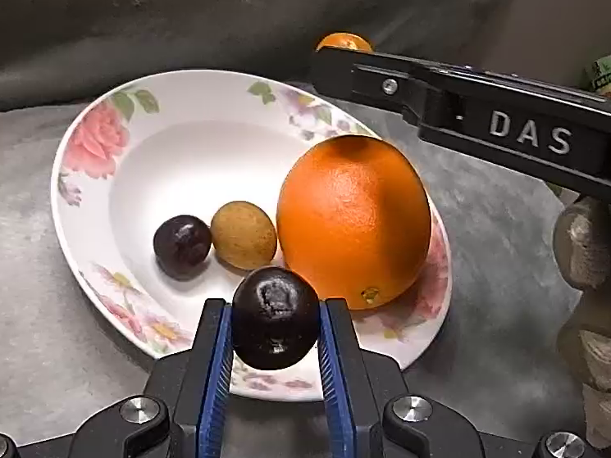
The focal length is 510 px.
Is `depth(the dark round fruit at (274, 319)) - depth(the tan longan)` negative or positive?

negative

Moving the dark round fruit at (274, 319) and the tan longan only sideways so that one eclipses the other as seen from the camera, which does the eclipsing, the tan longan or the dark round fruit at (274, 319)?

the dark round fruit

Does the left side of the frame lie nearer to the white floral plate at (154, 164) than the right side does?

yes

